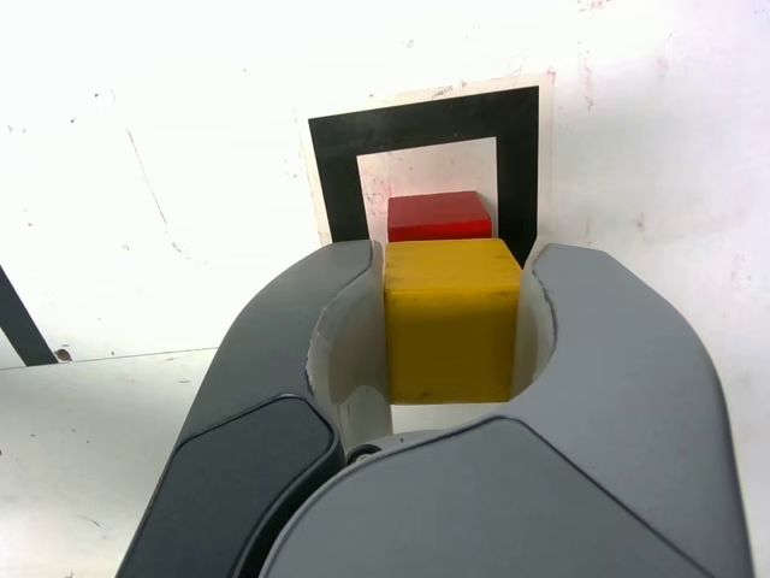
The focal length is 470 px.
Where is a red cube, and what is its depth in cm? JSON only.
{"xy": [439, 217], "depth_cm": 18.5}
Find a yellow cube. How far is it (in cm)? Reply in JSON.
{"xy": [451, 318], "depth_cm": 11.7}
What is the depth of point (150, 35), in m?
0.186
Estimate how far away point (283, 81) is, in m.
0.194
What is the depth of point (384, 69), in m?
0.191
